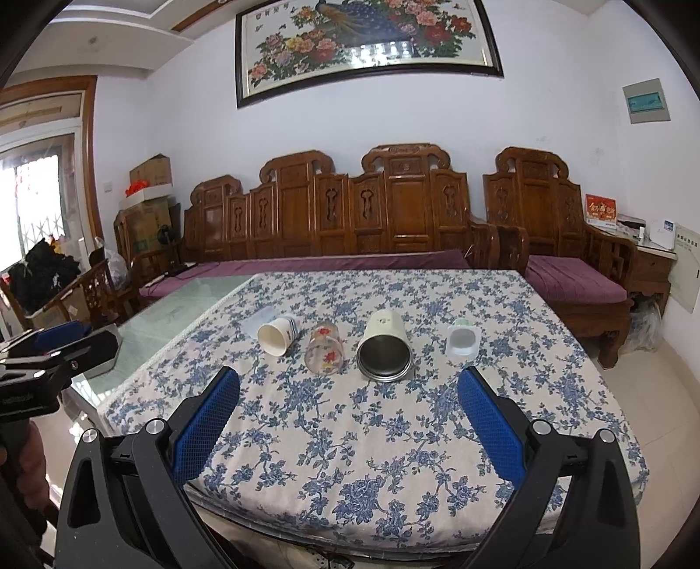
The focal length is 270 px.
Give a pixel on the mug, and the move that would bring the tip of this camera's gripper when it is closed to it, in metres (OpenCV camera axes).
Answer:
[384, 350], offset (0.061, 0.060, 0.327)

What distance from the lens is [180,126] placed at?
165.2cm

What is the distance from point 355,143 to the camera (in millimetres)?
1471

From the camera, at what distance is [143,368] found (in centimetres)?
49.2

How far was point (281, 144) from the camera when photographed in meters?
1.571

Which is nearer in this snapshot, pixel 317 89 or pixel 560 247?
pixel 560 247

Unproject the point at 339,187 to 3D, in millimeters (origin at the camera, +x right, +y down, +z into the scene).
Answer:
(-57, -654, 1552)

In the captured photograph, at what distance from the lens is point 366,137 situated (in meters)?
1.439

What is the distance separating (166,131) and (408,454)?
9.182ft

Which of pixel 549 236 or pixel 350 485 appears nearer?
pixel 350 485

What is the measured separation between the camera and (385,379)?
43.0cm

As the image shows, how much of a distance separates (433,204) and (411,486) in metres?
1.451

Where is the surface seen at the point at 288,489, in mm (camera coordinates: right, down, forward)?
(-73, 236, 259)

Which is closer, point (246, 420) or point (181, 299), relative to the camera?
point (246, 420)

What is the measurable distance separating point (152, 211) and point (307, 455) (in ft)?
7.245

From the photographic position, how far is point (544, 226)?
1256mm

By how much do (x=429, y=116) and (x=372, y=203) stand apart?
0.666 metres

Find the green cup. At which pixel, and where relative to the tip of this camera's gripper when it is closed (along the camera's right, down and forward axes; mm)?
[463,340], offset (207, 46, 325)

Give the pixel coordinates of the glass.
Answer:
[325, 353]

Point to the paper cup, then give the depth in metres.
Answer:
[277, 336], 0.520 metres

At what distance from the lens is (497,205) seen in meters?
1.336
